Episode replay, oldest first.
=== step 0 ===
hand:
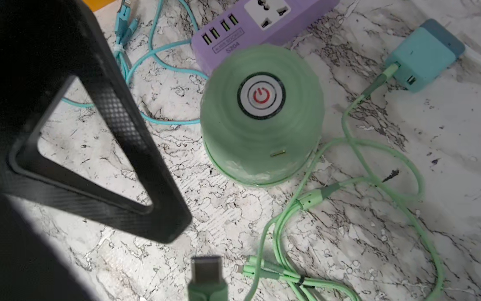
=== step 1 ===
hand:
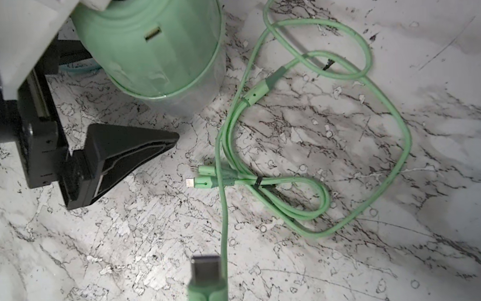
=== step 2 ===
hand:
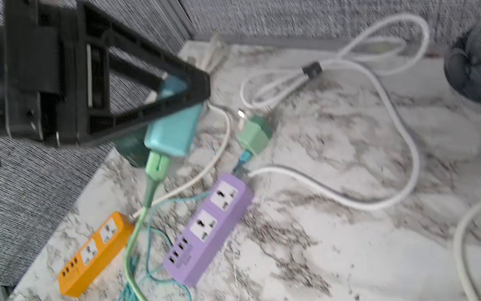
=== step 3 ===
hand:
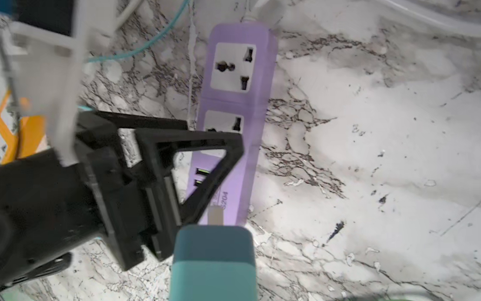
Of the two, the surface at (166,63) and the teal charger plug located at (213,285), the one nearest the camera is the teal charger plug located at (213,285).
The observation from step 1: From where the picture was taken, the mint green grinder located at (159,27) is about 15.3 centimeters away.
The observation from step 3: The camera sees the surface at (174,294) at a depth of 8.0 centimeters.
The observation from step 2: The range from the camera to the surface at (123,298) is 43.3 centimeters.
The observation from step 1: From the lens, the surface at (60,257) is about 24.4 centimeters away.
